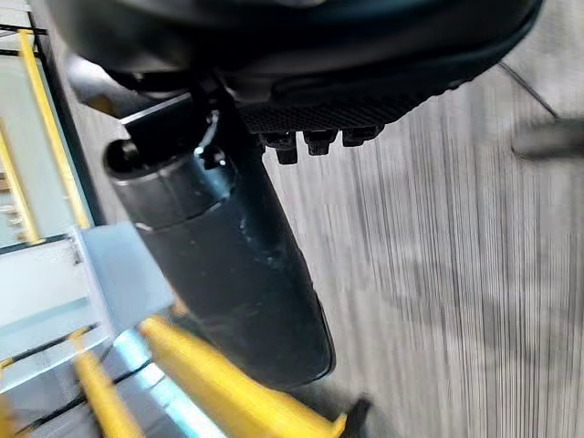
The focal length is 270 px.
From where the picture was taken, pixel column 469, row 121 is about 53 centimetres away.
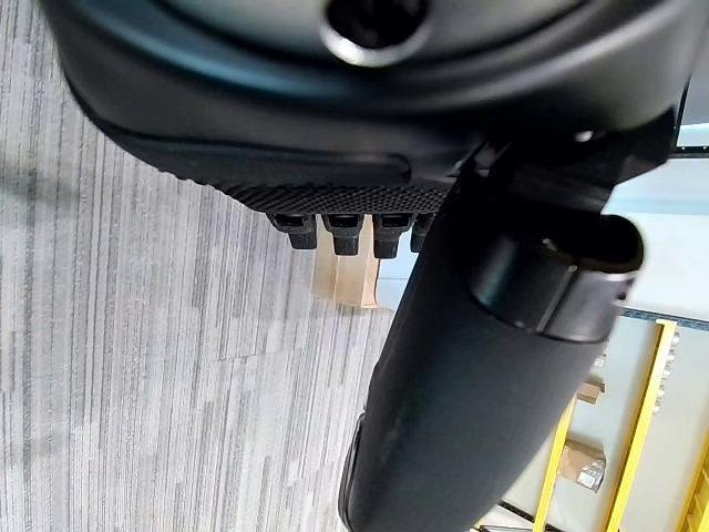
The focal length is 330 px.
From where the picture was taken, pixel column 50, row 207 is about 54 centimetres away.
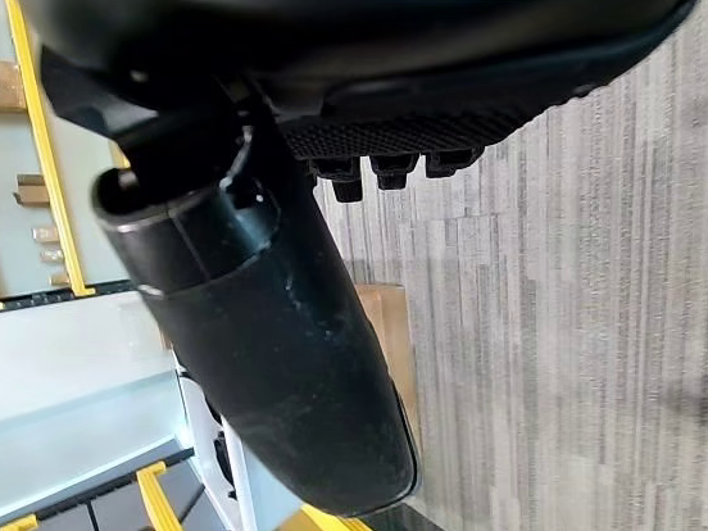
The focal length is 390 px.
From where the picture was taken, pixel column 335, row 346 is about 7 centimetres away.
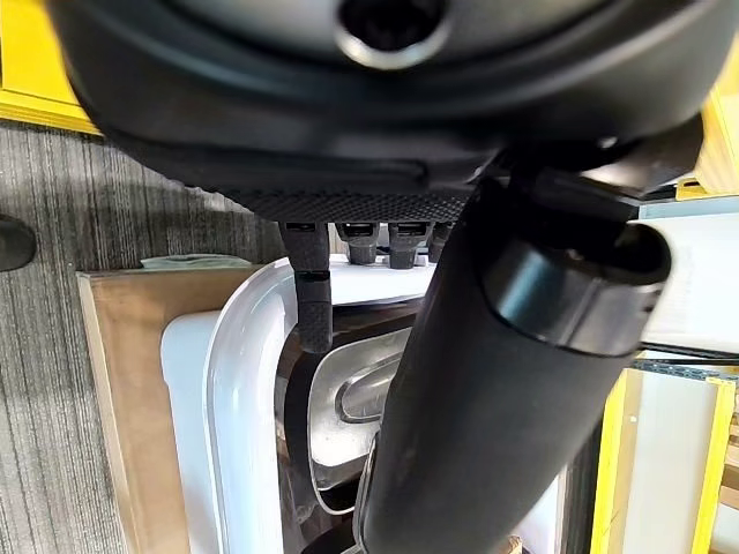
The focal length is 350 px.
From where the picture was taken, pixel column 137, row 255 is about 51 centimetres away.
